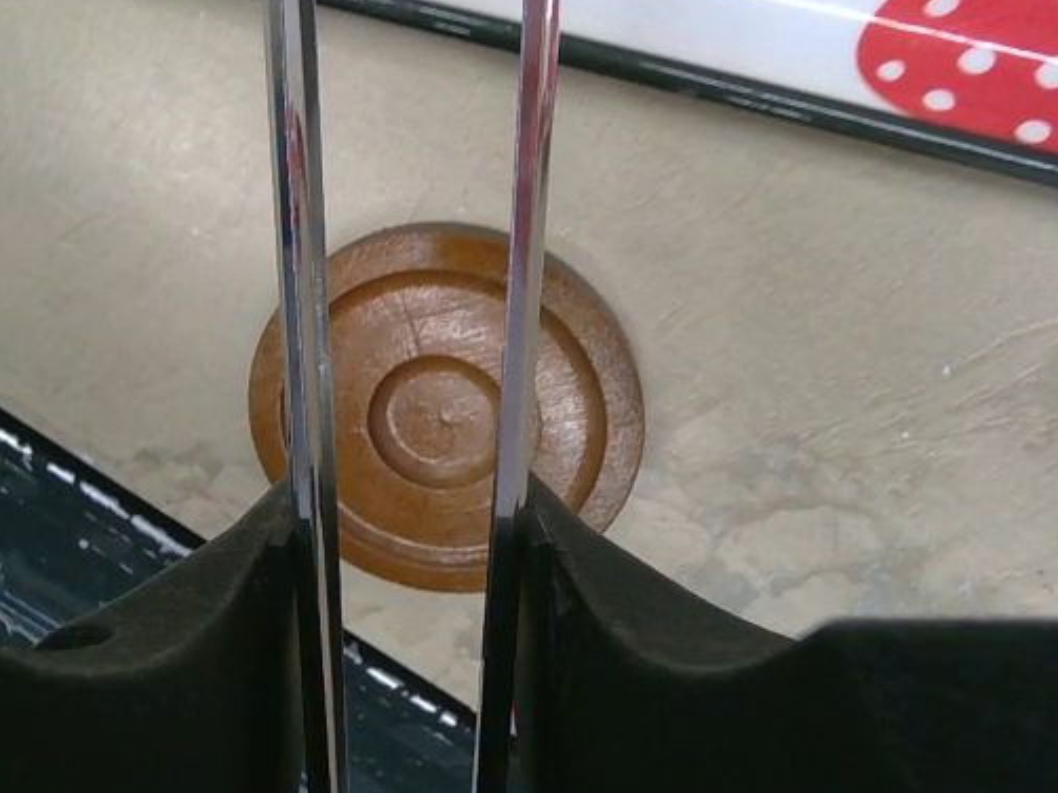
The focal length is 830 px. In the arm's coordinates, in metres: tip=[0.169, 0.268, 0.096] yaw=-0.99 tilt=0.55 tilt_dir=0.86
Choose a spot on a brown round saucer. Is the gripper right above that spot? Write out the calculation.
Brown round saucer: pixel (418, 289)
Where the gripper would land: (459, 347)
Offset right in the picture ≈ -0.010 m
Offset up in the picture ≈ 0.015 m
Picture right, in the arm's axes = (cos(yaw), sin(yaw)) = (cos(-0.99), sin(-0.99)) = (0.549, -0.836)
Picture up, in the arm's axes = (-sin(yaw), cos(yaw)) = (0.836, 0.549)
Move = offset right * picture right + offset up * picture up = -0.010 * (0.549, -0.836) + 0.015 * (0.836, 0.549) = (0.007, 0.017) m
New position = tip + move = (0.169, 0.268) + (0.007, 0.017) = (0.176, 0.285) m
Length of the move = sqrt(0.007^2 + 0.017^2) = 0.018 m
Lined up (within 0.02 m)? 0.018 < 0.02, so yes
